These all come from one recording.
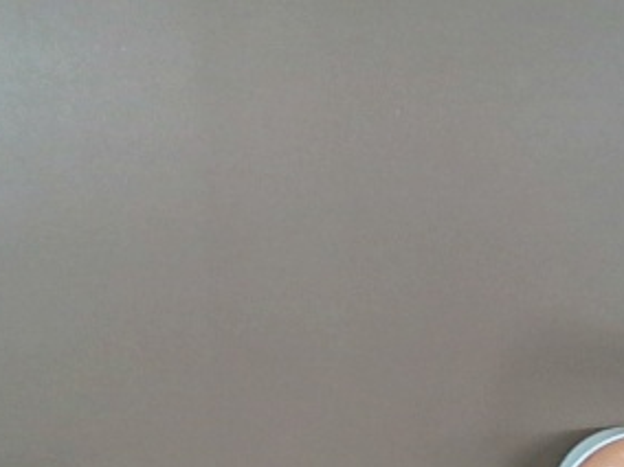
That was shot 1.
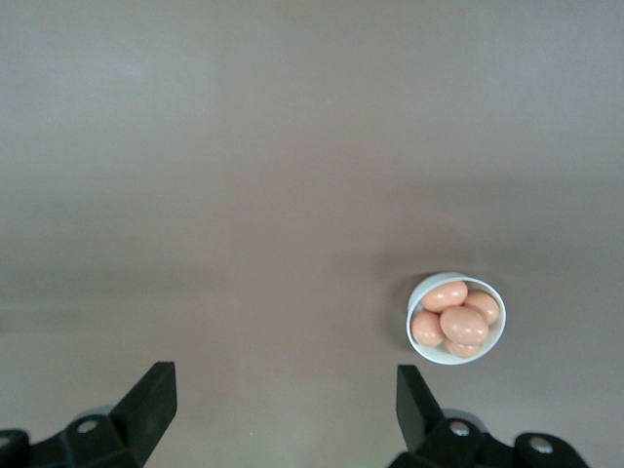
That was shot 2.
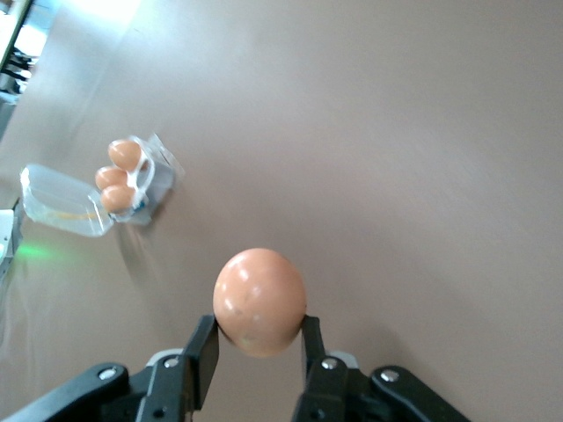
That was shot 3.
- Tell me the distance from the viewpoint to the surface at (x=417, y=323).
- 21.7 cm.
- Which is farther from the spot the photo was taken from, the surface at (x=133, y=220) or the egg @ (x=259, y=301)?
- The surface at (x=133, y=220).
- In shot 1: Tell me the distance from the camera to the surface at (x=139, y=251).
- 56.1 cm.
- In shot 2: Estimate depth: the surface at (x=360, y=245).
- 47.6 cm.
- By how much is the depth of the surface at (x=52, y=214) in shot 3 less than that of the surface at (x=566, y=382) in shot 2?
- 14.5 cm.
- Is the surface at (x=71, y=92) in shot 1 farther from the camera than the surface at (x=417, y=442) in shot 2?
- Yep.
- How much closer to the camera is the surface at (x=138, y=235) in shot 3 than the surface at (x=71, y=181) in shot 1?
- 9.1 cm.
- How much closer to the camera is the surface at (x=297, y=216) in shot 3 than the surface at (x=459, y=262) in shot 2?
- 18.2 cm.
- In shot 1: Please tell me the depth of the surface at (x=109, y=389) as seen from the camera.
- 57.0 cm.
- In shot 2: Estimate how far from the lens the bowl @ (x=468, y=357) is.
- 46.5 cm.
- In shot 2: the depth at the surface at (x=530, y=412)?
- 55.1 cm.
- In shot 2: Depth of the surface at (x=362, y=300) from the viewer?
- 49.9 cm.
